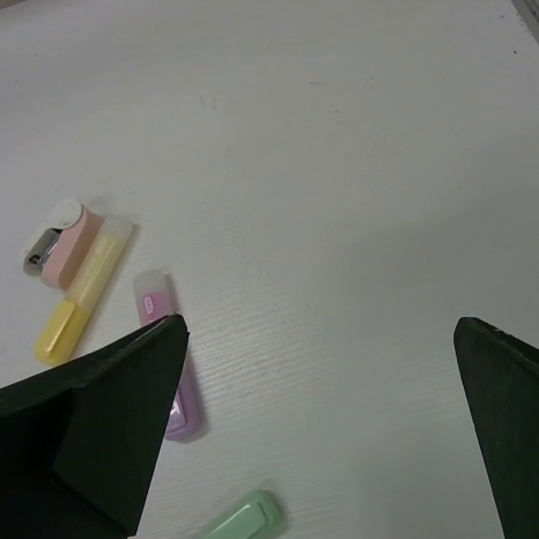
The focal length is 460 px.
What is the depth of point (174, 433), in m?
0.276
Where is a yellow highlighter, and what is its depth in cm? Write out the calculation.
Pixel: (56, 345)
Edges: (45, 363), (125, 220)
Size in pixels = √((125 − 45)² + (363 − 220)²) = 164 px
True size ≈ 11.5 cm
Distance = focal length × true size ÷ size in pixels = 460 × 11.5 ÷ 164 = 32.3 cm
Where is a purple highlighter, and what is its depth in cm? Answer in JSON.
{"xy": [150, 285], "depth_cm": 31.9}
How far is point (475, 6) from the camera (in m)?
0.381
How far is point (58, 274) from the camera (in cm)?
32.3
